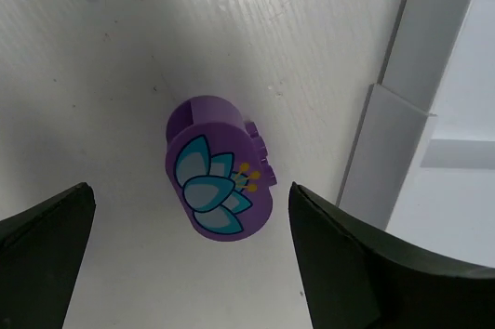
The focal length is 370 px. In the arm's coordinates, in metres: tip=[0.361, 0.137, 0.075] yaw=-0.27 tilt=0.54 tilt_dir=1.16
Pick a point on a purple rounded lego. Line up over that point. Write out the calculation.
Purple rounded lego: at (219, 170)
Going straight down, the gripper lands at: (190, 191)
Error right in the picture ~ 0.012 m
Error up in the picture ~ 0.010 m
Picture right, in the arm's axes = (cos(yaw), sin(yaw)) = (cos(-0.27), sin(-0.27)) = (0.964, -0.267)
Picture up, in the arm's axes = (-sin(yaw), cos(yaw)) = (0.267, 0.964)
Move = error right * picture right + error up * picture up = 0.012 * (0.964, -0.267) + 0.010 * (0.267, 0.964) = (0.014, 0.006) m
New position = tip + move = (0.361, 0.137) + (0.014, 0.006) = (0.375, 0.143) m
Length of the move = sqrt(0.014**2 + 0.006**2) = 0.015 m
Lined up already (within 0.02 m)? 0.015 < 0.02, so yes
